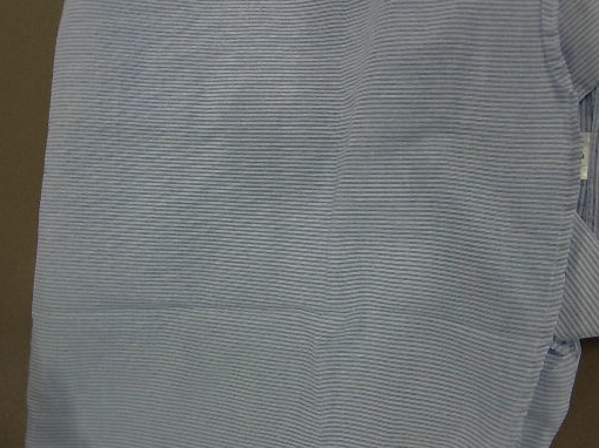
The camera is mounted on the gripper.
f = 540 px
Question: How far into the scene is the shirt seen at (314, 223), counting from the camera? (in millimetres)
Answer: Around 327 mm

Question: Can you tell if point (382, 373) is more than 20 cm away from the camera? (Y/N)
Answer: Y

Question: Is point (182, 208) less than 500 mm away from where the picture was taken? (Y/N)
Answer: Y

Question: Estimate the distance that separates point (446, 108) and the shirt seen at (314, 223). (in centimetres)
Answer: Around 10.1 cm

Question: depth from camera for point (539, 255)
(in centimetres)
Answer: Around 28.6 cm

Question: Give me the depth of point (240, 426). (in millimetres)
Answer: Around 343 mm

